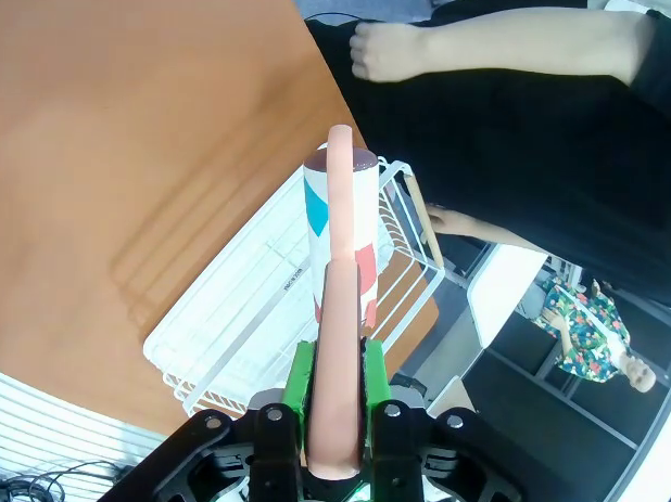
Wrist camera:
[request] What distance is the table @ (128, 124) from the camera at (millimeters)?
[reply] 370
[request] Is it the case that point (117, 471) is closer to the camera than point (263, 246)? Answer yes or no.
[reply] No.
[request] Estimate the camera's range to point (513, 400). Give it in millimeters.
[reply] 4344
[request] At what distance from the camera does the rack @ (258, 319) appear (millimeters)?
[reply] 464
[request] Please estimate how far point (513, 400) lies from the table @ (128, 124). Give it in millimeters.
[reply] 5082
[request] Work out which of point (296, 105) and point (243, 76) is closer to the camera.
[reply] point (243, 76)
